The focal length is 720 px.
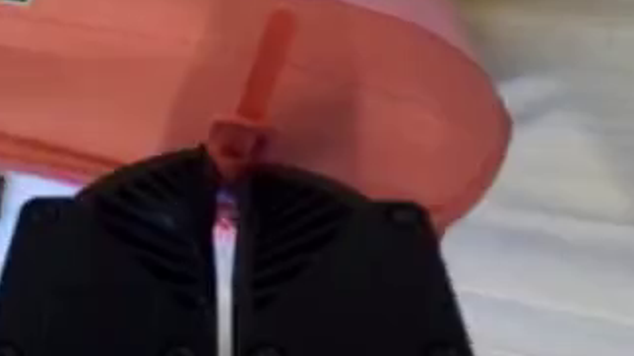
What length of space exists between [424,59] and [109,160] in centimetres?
10.1

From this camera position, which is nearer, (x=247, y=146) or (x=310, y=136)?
(x=247, y=146)

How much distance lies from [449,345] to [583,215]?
19.8 cm

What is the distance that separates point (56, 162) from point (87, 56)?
35 mm

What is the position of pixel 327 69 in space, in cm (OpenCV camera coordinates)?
(0.3, -3.3, 21.6)

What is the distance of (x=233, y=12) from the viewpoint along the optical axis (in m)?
0.217

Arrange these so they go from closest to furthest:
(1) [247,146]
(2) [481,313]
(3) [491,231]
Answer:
1. (1) [247,146]
2. (3) [491,231]
3. (2) [481,313]

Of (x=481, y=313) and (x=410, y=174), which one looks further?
(x=481, y=313)

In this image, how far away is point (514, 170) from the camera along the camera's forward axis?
29.5 cm

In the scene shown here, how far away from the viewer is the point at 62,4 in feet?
0.721

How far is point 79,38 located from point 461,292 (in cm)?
21.4

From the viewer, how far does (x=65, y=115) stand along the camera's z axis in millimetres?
212

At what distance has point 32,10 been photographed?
22.1cm

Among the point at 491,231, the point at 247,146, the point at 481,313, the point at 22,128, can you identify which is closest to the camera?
the point at 247,146

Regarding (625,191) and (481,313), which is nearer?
(625,191)

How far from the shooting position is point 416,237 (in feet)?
0.488

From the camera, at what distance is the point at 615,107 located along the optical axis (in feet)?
0.877

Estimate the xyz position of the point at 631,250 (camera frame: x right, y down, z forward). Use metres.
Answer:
(0.123, 0.028, 0.311)

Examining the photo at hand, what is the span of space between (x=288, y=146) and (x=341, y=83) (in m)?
0.025

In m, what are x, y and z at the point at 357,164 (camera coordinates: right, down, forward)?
(0.011, -0.004, 0.217)

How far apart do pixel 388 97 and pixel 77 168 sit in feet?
0.319

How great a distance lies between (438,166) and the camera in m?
0.222

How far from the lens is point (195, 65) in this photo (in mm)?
219
